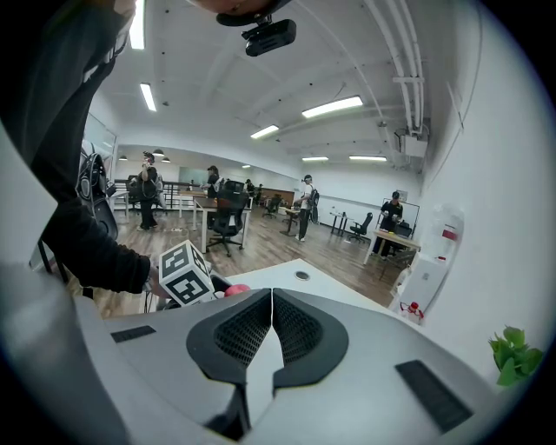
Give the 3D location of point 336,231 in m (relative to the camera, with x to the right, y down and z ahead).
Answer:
(2.682, 0.448, 5.612)

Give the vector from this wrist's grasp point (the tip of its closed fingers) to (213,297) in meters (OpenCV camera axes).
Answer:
(-0.117, 0.094, 0.111)

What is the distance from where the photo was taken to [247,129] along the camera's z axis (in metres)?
4.44

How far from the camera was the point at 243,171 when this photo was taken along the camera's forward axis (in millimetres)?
6027

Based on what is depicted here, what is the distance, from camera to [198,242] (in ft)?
7.43

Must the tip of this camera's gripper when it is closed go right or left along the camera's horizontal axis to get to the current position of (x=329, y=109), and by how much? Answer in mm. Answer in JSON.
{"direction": "right", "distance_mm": 993}

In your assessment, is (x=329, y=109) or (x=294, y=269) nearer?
(x=294, y=269)

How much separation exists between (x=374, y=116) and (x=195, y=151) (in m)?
5.40

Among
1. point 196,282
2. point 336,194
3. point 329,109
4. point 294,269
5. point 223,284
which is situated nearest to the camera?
point 196,282

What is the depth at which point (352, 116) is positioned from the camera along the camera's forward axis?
2570 mm

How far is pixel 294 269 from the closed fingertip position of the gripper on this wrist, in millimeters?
505

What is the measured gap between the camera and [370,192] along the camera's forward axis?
4.77 metres

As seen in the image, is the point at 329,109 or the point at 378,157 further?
the point at 378,157

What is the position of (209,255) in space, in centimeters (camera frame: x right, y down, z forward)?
(-113.6, 56.2, 202.5)

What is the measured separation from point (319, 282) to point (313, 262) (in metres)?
2.12

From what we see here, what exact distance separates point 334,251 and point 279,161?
4.52 m

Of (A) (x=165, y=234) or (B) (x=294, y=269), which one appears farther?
(A) (x=165, y=234)

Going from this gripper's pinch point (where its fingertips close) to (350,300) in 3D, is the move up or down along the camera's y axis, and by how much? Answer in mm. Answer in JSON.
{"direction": "down", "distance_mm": 240}

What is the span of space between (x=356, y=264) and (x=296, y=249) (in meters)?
1.40

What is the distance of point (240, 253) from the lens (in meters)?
2.33

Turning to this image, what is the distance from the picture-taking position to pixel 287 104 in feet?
9.52

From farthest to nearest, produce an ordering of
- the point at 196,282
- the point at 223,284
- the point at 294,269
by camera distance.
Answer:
the point at 294,269
the point at 223,284
the point at 196,282

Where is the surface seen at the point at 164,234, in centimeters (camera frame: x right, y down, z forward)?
(-236.6, 26.2, 224.3)

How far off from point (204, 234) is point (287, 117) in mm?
4089

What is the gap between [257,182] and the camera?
20.667 ft

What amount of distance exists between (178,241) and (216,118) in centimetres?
433.9

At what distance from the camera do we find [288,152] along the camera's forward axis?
5.76 metres
